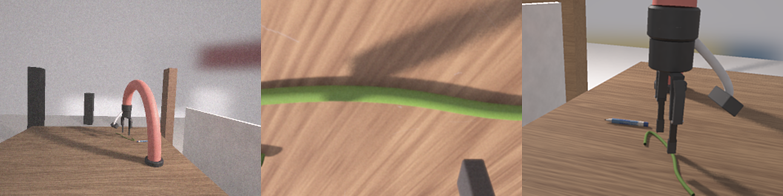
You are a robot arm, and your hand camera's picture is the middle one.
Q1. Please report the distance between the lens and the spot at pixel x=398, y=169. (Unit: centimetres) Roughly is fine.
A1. 14 centimetres.

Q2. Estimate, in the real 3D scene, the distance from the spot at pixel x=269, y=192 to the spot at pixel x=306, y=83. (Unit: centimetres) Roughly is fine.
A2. The distance is about 7 centimetres.

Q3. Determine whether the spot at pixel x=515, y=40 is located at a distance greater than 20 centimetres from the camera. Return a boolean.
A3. False

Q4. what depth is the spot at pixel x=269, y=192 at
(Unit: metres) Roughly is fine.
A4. I'd estimate 0.15 metres.

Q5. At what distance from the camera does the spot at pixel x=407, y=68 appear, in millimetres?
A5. About 103 millimetres from the camera.

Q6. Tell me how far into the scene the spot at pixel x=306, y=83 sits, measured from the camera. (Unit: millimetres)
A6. Its depth is about 107 millimetres.

